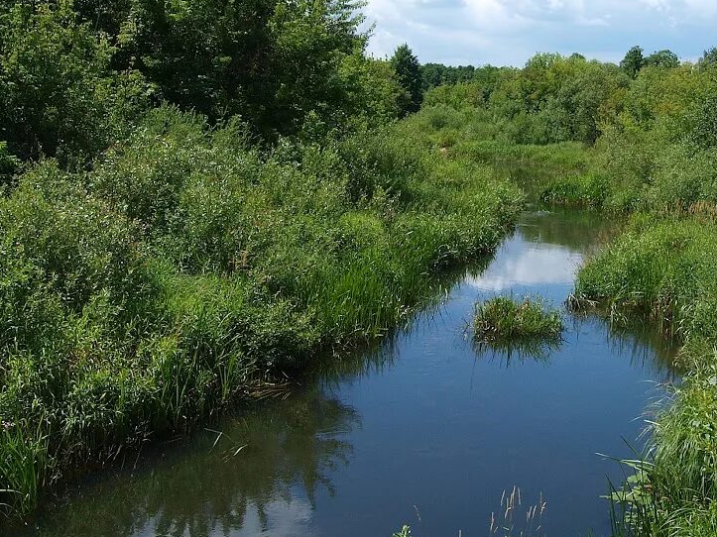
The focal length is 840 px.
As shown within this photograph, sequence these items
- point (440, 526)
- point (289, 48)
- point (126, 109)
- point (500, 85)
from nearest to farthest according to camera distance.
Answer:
1. point (440, 526)
2. point (126, 109)
3. point (289, 48)
4. point (500, 85)

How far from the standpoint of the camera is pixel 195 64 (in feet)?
73.6

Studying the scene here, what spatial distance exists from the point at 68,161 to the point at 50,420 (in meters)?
7.43

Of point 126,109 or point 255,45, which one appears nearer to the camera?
point 126,109

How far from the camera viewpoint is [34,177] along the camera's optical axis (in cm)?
1270

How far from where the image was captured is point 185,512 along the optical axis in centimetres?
924

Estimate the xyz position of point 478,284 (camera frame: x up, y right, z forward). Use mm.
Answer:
(-364, 2752, 19094)

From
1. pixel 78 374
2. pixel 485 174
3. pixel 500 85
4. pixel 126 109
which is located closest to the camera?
pixel 78 374

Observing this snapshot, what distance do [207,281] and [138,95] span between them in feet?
28.7

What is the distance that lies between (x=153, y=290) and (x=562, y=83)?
5187 cm

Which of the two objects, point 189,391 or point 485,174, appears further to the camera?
point 485,174

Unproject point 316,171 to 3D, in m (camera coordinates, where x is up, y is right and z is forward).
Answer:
(2.32, -0.91, 20.32)

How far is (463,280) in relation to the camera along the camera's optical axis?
19530 millimetres

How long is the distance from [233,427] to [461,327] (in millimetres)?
5533

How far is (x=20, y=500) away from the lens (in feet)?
29.3

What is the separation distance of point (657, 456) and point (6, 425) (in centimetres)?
645

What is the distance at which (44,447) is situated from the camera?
9260 millimetres

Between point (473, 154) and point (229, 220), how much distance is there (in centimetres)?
3447

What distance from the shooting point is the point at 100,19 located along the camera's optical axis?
22.7 metres

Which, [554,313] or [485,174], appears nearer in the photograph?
[554,313]

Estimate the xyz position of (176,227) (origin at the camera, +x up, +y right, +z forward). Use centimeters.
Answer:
(70, -275, 1399)

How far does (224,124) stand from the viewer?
68.5 feet

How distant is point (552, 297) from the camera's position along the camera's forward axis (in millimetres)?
17242
